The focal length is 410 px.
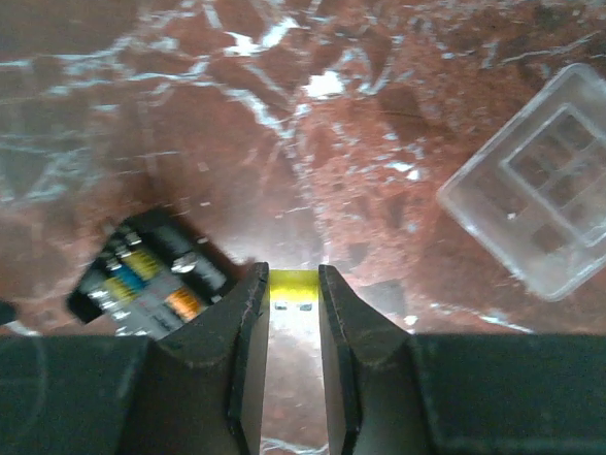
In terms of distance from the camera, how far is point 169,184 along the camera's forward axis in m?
0.257

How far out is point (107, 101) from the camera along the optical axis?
0.824 feet

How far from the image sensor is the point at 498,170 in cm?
19.8

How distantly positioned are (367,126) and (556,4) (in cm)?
10.4

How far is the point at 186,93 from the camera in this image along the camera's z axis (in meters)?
0.239

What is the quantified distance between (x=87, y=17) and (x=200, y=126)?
96 mm

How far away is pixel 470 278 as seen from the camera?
0.766 ft

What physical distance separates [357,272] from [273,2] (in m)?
0.160

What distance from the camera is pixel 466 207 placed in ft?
0.673

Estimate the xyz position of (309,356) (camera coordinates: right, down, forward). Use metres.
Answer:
(0.004, 0.085, 0.269)

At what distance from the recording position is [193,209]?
0.847 feet

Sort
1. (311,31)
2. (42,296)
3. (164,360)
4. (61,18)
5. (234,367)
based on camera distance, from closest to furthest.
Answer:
(164,360), (234,367), (311,31), (61,18), (42,296)

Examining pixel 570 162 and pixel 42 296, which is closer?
pixel 570 162

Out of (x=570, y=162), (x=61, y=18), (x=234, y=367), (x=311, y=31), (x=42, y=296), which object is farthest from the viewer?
(x=42, y=296)

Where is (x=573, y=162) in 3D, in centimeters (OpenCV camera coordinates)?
(12.8, -3.1, 19.1)

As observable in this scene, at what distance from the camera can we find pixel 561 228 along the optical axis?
200 mm

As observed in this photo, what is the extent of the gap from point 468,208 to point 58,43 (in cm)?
26.3

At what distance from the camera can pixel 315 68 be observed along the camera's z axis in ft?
0.725

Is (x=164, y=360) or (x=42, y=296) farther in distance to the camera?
(x=42, y=296)

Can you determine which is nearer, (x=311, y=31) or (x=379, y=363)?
(x=379, y=363)

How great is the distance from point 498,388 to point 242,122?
22.5 cm

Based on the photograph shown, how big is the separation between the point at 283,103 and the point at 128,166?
0.111 metres

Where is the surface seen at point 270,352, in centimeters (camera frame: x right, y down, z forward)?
(-2.2, 8.4, 27.4)
